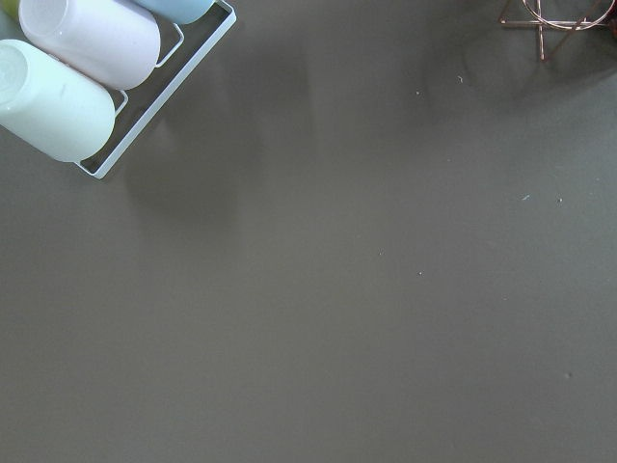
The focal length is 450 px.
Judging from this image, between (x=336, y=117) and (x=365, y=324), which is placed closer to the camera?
(x=365, y=324)

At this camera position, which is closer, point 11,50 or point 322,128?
point 11,50

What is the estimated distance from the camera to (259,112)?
465 millimetres

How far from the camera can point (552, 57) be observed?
0.456m

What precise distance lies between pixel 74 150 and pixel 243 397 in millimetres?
264

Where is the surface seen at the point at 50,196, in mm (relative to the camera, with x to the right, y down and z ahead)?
(-268, -39, 464)

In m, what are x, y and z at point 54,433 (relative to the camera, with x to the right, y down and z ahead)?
(-0.244, 0.191, 0.428)

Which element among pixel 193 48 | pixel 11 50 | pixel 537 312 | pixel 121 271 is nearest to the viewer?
pixel 11 50

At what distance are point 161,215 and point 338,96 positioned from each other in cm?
21.8

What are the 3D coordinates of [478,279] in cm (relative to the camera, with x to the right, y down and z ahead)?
(16.2, 4.3, 42.8)

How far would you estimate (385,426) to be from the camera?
413 millimetres

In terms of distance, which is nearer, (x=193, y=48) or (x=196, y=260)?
(x=196, y=260)

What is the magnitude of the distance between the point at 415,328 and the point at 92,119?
1.102 ft

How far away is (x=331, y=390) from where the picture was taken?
42.0 cm

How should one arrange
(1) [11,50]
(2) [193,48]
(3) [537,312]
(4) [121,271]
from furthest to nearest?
(2) [193,48] → (4) [121,271] → (3) [537,312] → (1) [11,50]

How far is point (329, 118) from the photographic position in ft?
1.508

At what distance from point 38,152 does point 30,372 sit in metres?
0.225

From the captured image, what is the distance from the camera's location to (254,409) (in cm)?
42.1

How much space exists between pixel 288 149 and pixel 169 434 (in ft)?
0.981

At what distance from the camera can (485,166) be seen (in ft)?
1.455

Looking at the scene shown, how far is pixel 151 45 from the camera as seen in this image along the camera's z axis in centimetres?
37.7

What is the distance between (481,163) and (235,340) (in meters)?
0.296

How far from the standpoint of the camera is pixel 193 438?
0.420 metres
